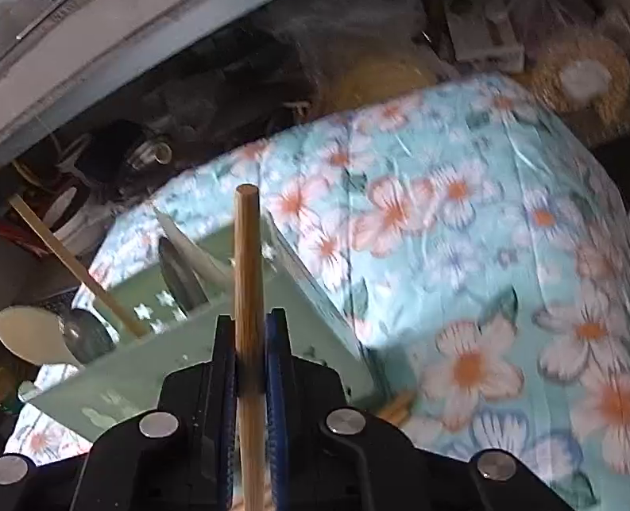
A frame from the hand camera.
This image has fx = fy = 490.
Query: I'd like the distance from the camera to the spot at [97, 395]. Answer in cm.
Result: 24.8 centimetres.
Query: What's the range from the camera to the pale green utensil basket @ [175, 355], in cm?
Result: 23.6 centimetres, roughly.
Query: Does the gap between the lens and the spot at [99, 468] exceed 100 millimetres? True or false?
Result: False.
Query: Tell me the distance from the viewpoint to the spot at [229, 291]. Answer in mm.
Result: It's 222 millimetres away.
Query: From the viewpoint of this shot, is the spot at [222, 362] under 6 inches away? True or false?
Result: True.
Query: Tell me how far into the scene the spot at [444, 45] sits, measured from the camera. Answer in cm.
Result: Close to 63.1 centimetres.
